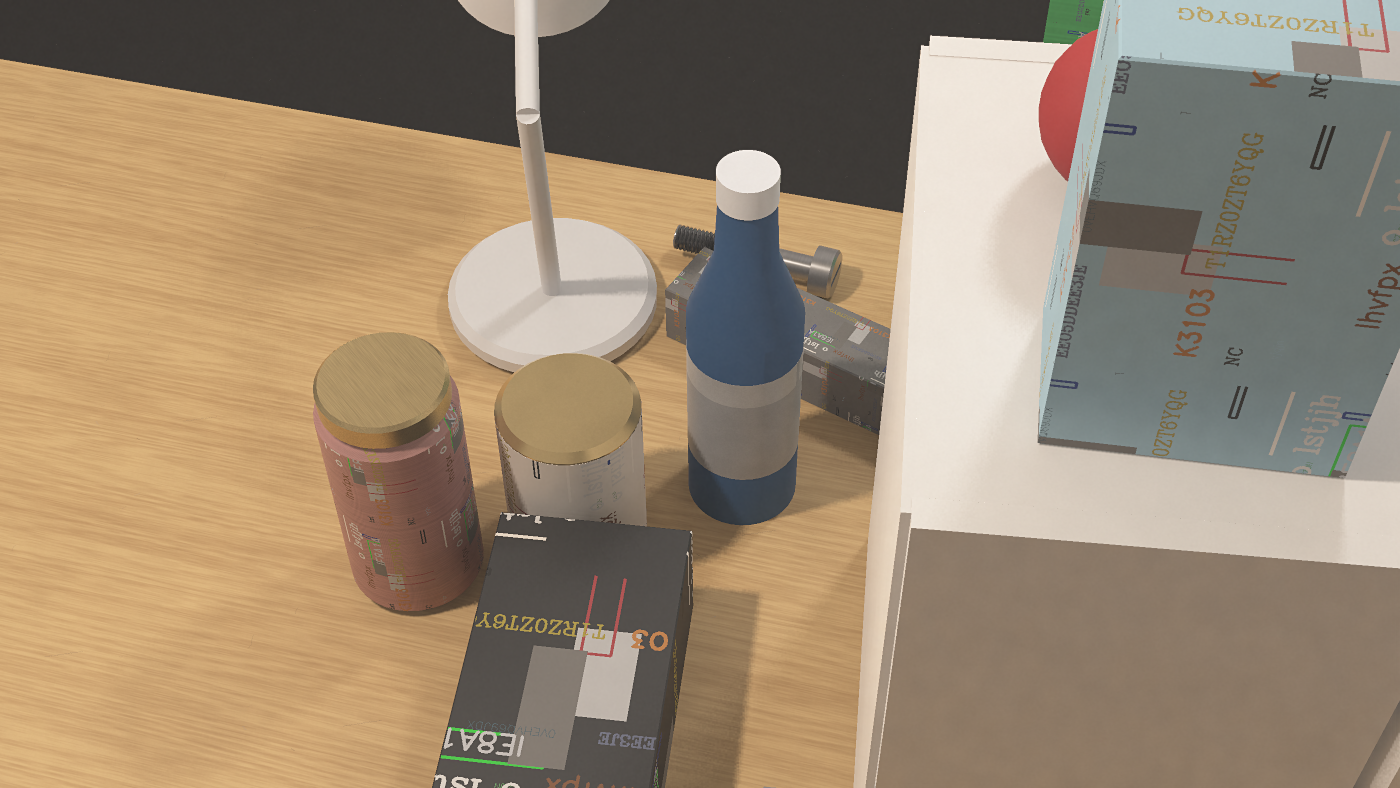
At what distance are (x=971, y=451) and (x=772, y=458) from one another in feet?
1.20

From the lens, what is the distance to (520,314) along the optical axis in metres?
1.07

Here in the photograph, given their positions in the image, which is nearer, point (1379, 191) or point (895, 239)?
point (1379, 191)

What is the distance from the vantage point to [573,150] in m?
2.35

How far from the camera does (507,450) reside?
896mm

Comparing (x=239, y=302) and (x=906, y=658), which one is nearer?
(x=906, y=658)

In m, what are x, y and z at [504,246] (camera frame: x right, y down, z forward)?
(-0.120, -0.091, 1.109)

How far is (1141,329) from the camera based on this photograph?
0.55m

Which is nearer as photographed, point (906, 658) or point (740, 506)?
point (906, 658)

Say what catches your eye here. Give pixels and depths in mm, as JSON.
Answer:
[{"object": "can", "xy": [572, 440], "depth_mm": 886}]

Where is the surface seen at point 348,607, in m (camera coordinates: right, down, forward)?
(-0.186, 0.113, 0.954)

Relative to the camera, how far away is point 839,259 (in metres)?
1.09

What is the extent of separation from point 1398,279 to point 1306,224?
0.113 feet

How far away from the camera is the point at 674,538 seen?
900mm

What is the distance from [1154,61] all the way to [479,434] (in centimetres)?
62.1

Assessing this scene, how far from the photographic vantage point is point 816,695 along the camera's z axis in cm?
91.7

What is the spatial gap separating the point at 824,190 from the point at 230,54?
852mm

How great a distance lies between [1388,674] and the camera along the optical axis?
60.2 centimetres
